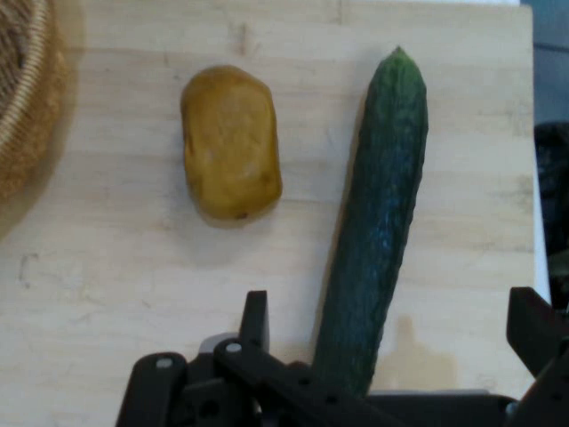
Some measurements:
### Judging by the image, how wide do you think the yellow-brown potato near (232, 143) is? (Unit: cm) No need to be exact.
5 centimeters

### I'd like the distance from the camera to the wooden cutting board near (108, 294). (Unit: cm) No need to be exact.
34 centimeters

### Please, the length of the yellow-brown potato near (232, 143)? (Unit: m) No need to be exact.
0.09 meters

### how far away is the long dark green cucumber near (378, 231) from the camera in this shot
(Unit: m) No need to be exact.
0.30 meters

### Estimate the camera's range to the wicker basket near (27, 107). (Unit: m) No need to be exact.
0.28 meters

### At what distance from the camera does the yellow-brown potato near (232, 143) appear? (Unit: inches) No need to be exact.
12 inches

